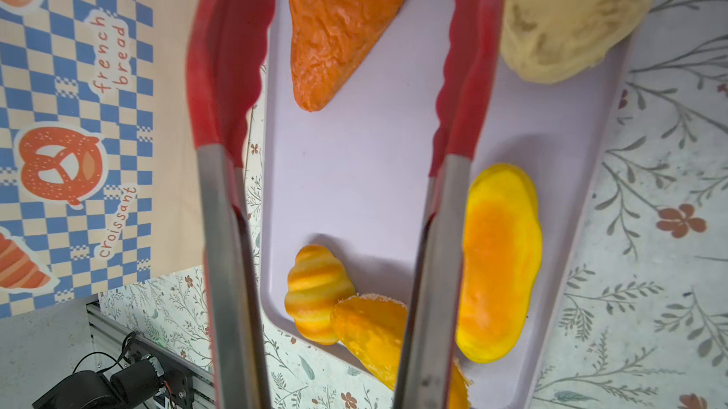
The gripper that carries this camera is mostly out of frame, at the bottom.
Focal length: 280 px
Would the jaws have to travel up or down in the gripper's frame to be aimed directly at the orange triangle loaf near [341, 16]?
Up
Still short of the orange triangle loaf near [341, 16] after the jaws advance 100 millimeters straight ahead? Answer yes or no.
Yes
